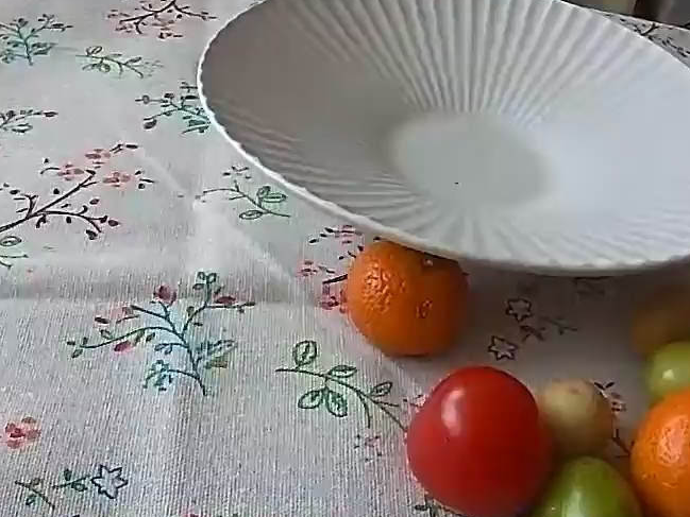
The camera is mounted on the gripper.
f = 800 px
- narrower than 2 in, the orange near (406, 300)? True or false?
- true
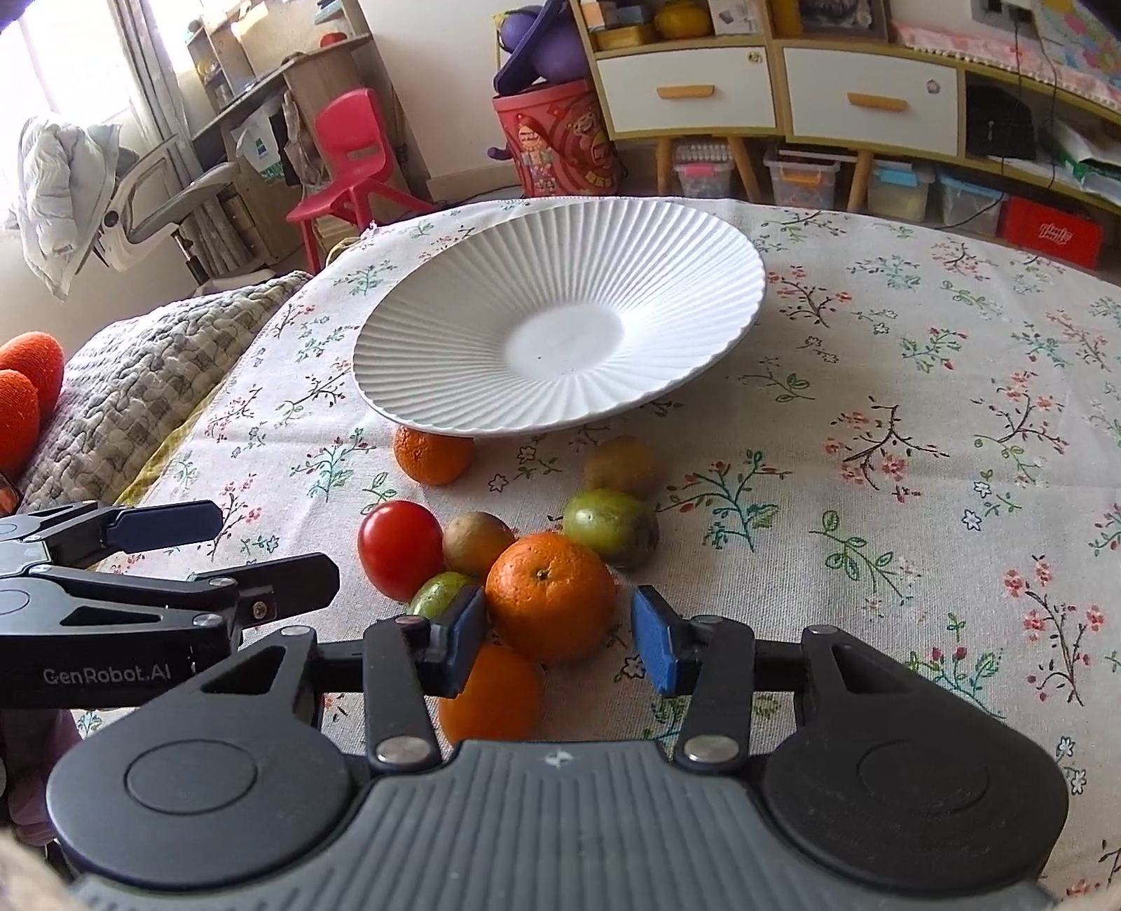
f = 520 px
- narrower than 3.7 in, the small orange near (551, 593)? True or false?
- true
